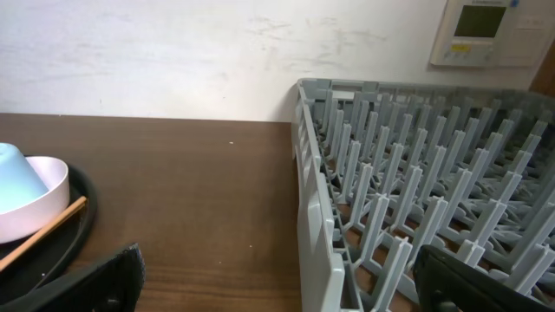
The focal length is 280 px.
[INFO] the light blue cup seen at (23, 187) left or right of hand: left
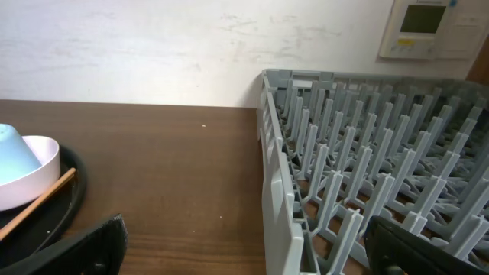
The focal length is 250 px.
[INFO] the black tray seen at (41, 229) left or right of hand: left
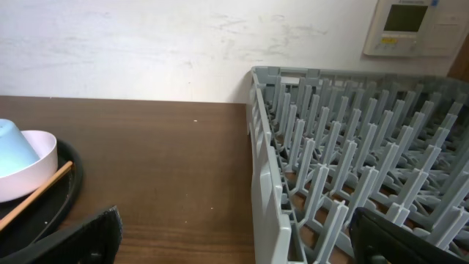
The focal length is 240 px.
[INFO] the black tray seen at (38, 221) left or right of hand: left
